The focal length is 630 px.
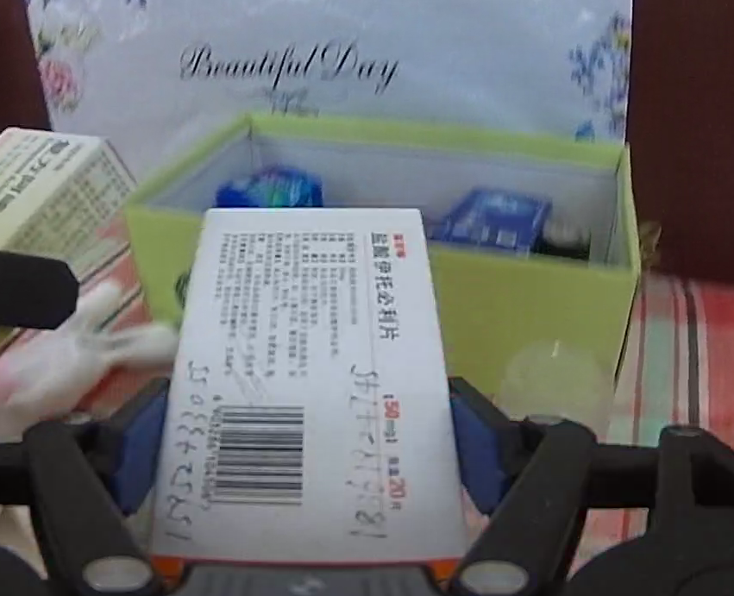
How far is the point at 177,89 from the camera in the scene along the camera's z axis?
0.476 m

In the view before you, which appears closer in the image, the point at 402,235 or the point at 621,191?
the point at 402,235

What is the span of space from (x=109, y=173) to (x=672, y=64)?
34.7 cm

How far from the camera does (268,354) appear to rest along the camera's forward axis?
143 millimetres

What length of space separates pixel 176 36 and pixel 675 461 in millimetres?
471

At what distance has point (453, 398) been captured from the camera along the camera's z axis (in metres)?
0.135

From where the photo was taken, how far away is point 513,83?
1.304ft

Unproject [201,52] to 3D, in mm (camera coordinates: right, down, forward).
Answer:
(-125, -186, 452)

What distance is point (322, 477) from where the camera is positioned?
12.4cm

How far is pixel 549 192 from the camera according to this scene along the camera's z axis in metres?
0.421

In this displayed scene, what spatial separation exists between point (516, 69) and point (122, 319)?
307 mm

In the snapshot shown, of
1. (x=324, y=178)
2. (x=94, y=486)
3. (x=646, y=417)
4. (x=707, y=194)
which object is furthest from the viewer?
(x=324, y=178)

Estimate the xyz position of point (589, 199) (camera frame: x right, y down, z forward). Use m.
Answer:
(0.152, -0.064, 0.414)

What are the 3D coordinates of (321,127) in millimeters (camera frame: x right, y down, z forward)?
(-32, -123, 453)

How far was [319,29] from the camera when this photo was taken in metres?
0.416

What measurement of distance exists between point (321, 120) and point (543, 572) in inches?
16.61

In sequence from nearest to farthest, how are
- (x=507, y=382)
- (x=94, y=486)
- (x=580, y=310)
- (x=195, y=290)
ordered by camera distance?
1. (x=94, y=486)
2. (x=195, y=290)
3. (x=507, y=382)
4. (x=580, y=310)

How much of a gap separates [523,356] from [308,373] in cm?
13.3

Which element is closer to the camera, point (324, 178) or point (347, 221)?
point (347, 221)

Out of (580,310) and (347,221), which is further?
(580,310)

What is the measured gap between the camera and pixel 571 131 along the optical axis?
0.402 metres

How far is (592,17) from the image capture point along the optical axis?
359 mm

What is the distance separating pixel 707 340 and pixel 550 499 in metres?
0.342
